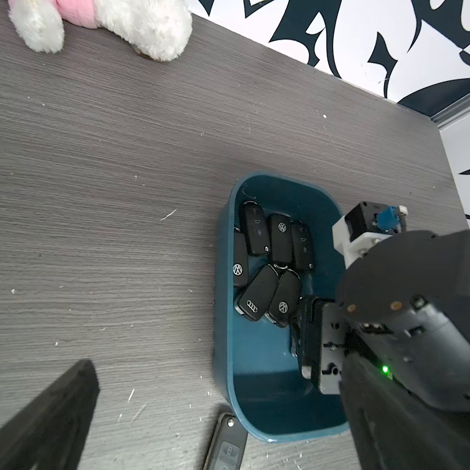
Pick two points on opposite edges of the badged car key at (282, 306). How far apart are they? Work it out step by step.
Real size ≈ 6.6 cm
Edges: (276, 325), (295, 274)
Apparent size = √((295 − 276)² + (325 − 274)²) = 54 px
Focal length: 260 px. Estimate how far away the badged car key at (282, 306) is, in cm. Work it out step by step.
Distance = focal length × real size / apparent size = 260 × 6.6 / 54 = 31.8 cm
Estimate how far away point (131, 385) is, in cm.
24.9
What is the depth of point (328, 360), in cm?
20.3
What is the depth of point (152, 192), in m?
0.315
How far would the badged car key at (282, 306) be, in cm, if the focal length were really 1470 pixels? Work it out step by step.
Distance = focal length × real size / apparent size = 1470 × 6.6 / 54 = 179.7 cm
